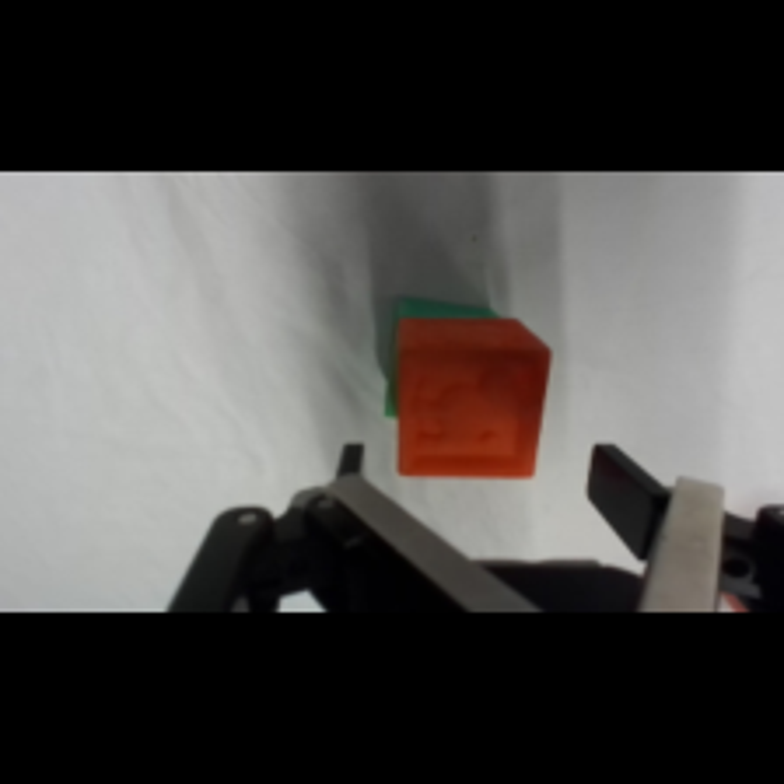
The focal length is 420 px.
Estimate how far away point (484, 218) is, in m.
0.235
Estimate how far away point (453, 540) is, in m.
0.317
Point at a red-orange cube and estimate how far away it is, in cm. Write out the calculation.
Position in the image: (470, 393)
Endpoints: (400, 397), (544, 397)
Span in pixels = 544 - 400 = 144 px
Physical span: about 5.6 cm
Depth = focal length * physical span / span in pixels = 420 * 5.6 / 144 = 16.3 cm
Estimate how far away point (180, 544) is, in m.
0.318
